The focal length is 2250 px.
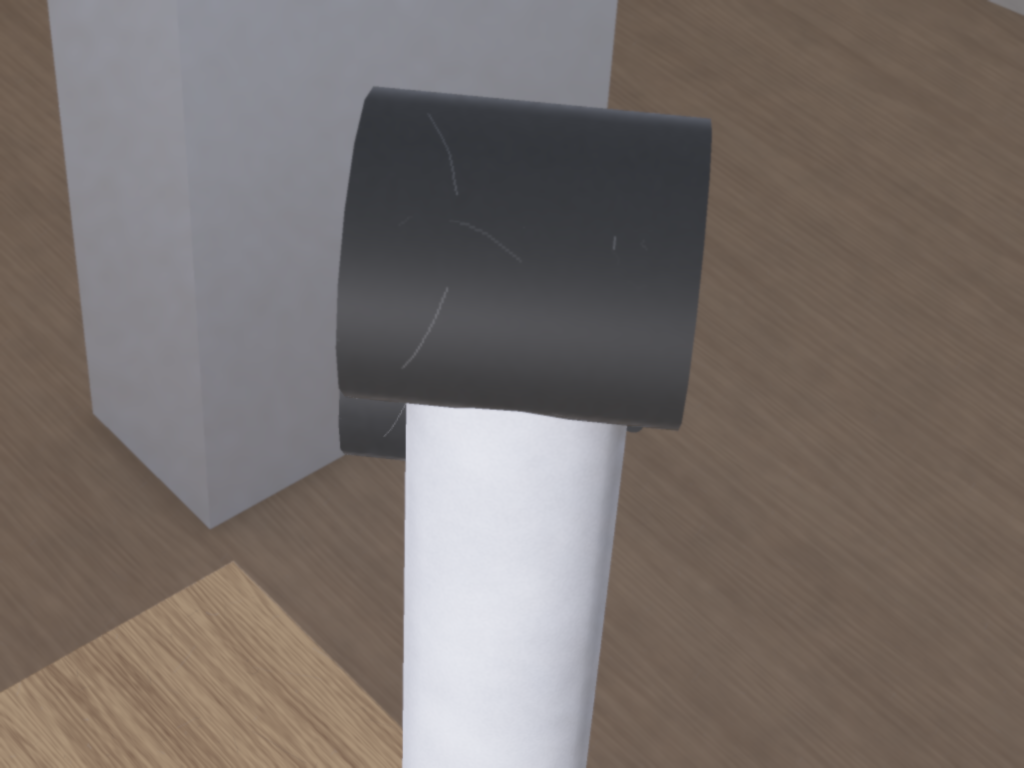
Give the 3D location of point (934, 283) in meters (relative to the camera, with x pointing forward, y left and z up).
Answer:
(2.927, -0.550, 0.131)

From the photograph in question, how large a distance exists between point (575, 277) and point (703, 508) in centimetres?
219.2

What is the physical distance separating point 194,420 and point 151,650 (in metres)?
1.156

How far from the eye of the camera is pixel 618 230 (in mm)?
436

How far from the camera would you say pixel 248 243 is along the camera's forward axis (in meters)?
2.315

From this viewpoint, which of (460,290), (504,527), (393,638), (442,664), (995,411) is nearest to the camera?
(460,290)

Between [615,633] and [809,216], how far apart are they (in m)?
0.793

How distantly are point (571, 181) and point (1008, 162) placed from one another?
2.781m

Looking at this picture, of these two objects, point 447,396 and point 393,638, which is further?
point 393,638

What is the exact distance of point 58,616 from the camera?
2447mm

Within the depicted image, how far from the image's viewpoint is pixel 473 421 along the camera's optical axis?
47.2 centimetres

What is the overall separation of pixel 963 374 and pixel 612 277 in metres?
2.427

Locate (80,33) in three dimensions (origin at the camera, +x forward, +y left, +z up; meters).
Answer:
(2.246, 0.431, 0.350)

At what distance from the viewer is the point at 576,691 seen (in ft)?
1.822

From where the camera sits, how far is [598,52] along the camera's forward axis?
2.536 metres

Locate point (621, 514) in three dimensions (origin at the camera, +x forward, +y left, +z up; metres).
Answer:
(2.599, -0.127, -0.151)

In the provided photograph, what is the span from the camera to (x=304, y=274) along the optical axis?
2.404 m

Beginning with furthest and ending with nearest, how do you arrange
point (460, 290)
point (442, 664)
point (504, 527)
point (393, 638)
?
point (393, 638), point (442, 664), point (504, 527), point (460, 290)

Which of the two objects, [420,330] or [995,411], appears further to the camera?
[995,411]

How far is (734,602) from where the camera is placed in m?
2.509

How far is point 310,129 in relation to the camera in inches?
89.80

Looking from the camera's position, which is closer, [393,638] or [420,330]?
[420,330]

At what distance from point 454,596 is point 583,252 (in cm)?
11.5
